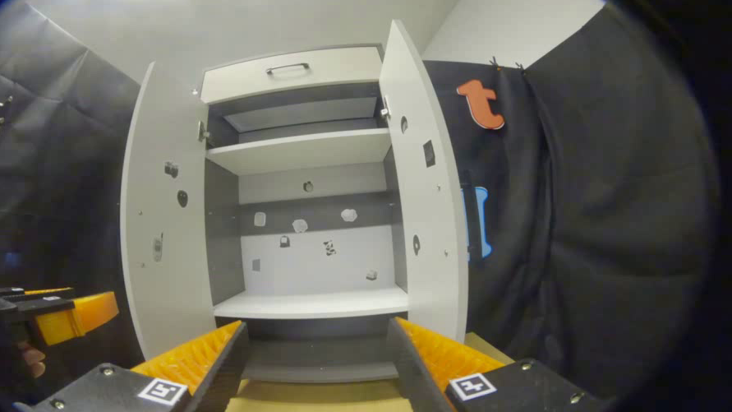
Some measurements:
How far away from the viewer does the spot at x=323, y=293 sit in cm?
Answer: 82.0 centimetres.
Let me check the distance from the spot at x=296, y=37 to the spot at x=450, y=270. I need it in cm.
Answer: 247.4 centimetres.
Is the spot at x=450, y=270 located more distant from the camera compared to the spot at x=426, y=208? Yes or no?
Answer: No.
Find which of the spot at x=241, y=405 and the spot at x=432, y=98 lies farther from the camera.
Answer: The spot at x=241, y=405.
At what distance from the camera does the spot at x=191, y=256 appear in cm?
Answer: 44.8 centimetres.
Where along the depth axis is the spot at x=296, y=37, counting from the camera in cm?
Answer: 186.1 centimetres.
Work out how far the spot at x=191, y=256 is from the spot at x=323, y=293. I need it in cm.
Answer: 48.2 centimetres.
